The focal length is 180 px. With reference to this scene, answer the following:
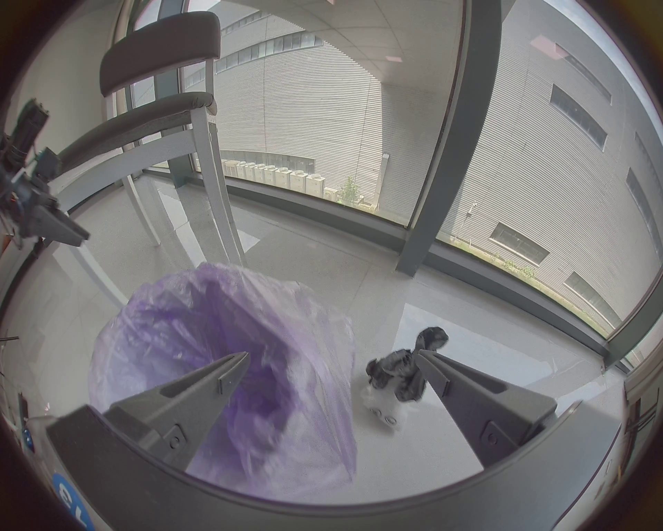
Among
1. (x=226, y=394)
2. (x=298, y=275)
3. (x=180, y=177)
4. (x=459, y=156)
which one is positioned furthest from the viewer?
(x=180, y=177)

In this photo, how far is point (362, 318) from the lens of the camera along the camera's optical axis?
1.320 feet

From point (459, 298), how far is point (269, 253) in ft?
1.912

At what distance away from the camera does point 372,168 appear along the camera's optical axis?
524mm

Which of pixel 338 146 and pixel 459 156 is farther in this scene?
pixel 338 146

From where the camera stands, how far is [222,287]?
163 millimetres

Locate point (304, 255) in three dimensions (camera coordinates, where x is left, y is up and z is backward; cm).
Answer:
(7.8, 3.6, -53.6)

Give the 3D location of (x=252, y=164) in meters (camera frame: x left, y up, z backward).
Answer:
(0.369, 0.488, -0.742)

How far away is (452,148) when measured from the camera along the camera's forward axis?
26.5 centimetres

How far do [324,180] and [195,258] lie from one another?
1.760ft

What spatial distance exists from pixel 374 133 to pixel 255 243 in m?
0.507

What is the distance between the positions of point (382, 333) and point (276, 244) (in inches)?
16.11

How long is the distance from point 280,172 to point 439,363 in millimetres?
825

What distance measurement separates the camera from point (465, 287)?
1.586 ft

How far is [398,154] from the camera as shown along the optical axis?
45.5cm

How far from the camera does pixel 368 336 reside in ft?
1.219

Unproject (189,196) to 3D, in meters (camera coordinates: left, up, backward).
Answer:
(0.809, 0.408, -0.825)

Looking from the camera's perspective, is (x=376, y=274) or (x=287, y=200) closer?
(x=376, y=274)

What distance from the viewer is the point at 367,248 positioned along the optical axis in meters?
0.574

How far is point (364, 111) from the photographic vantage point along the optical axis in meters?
0.416

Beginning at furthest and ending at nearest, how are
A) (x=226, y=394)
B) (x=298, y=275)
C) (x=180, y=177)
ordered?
(x=180, y=177), (x=298, y=275), (x=226, y=394)

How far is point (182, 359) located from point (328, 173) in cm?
65.9

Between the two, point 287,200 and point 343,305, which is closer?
point 343,305
